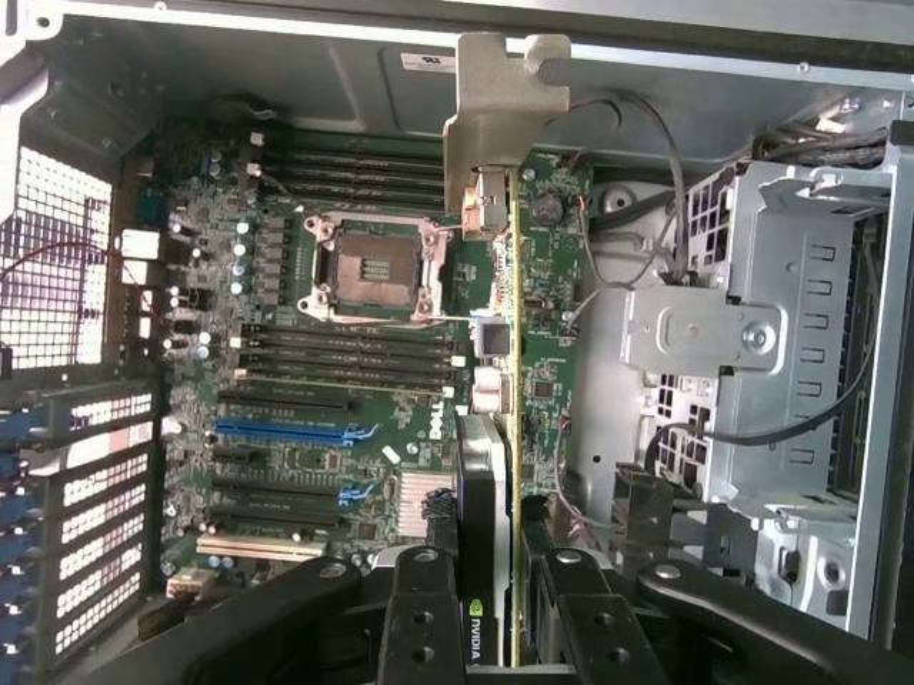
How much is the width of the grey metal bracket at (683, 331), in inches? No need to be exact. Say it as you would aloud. Two inches.
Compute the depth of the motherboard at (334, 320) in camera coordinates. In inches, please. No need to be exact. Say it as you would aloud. Fifteen inches.
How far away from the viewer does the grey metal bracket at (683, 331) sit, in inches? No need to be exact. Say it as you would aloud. Twelve inches.
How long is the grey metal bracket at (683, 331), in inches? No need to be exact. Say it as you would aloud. Three inches.
